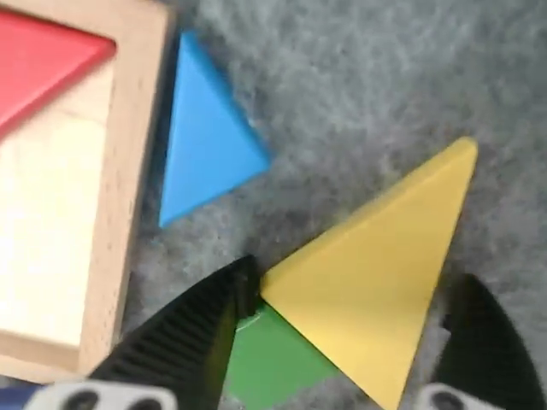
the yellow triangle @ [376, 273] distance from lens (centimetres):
10.7
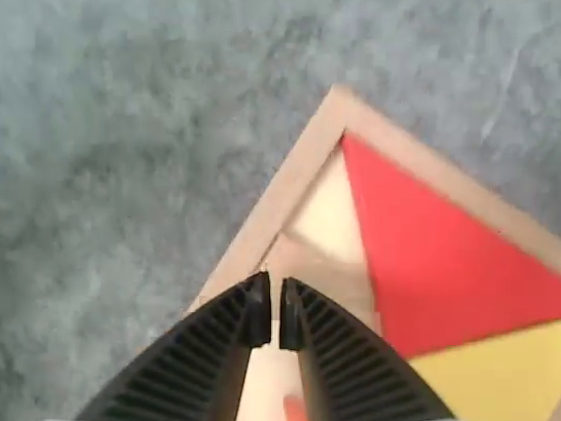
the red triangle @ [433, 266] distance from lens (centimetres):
14.3
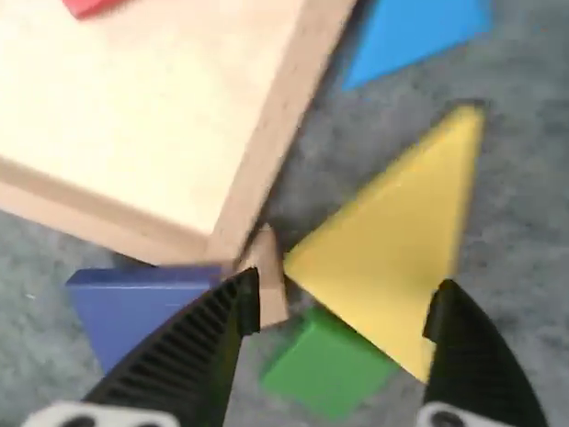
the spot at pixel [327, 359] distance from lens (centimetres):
14.0
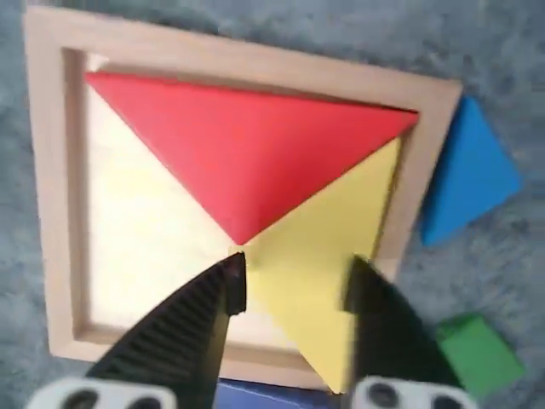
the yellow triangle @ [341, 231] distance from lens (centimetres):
12.6
